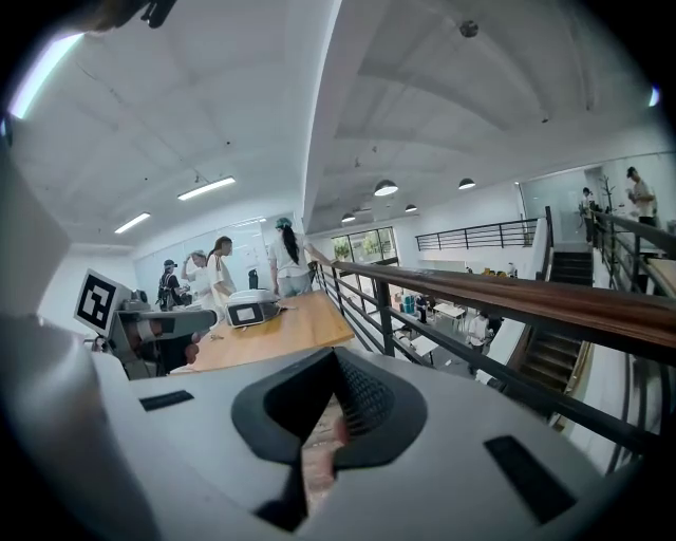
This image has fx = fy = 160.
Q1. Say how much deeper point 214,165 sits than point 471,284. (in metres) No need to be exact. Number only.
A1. 2.3

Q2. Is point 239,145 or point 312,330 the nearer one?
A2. point 312,330

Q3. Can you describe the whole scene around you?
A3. I'm on an upper level of a bright, white-walled space, beside a dark metal railing with a wooden handrail. Several people are standing around, and a white device rests on a wooden surface ahead of me. Beyond the railing there is a lower floor with tables, and stairs lead down on the right.

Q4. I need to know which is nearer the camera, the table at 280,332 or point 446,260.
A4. table at 280,332

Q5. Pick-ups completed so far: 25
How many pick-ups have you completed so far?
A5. 25 pick-ups

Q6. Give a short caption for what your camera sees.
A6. Mezzanine overlooking a bright workspace

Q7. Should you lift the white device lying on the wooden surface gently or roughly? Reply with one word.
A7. Gently

